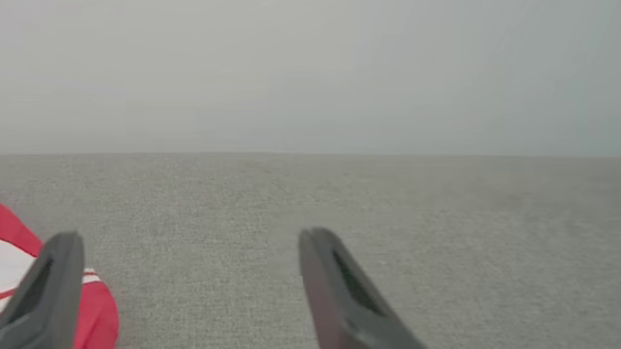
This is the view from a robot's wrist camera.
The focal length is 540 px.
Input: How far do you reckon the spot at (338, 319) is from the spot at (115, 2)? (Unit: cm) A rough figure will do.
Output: Around 52 centimetres, point to point.
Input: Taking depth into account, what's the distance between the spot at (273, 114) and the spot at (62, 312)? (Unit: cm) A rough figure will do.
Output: approx 55 centimetres
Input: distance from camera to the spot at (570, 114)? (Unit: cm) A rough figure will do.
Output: About 71 centimetres.
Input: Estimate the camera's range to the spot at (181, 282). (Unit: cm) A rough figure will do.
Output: Roughly 31 centimetres from the viewpoint.
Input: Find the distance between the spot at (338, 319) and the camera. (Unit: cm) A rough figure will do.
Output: That's 9 centimetres.
